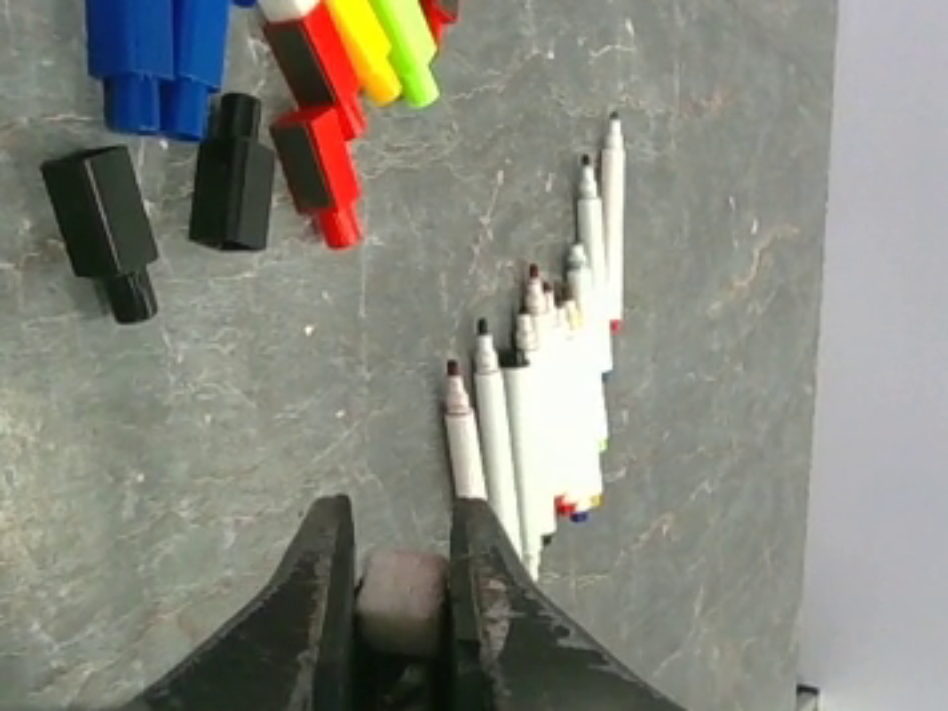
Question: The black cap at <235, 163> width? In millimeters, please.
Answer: 16

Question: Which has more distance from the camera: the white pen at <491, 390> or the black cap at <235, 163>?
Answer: white pen

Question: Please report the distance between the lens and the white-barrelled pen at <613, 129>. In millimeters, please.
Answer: 406

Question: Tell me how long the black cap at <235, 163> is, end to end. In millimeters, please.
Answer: 35

